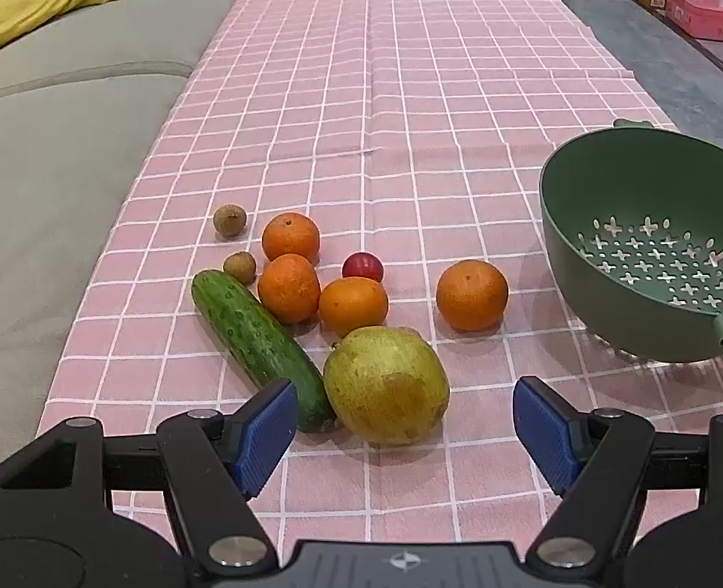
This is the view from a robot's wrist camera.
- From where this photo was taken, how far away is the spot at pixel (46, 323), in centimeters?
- 42.4 cm
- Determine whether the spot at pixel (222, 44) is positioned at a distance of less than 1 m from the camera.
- yes
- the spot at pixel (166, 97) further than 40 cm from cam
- yes
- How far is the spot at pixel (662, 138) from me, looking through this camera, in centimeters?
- 37.3 cm
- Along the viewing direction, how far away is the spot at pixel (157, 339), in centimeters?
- 38.3 cm
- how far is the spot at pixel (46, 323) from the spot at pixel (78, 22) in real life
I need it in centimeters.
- 87.5 cm
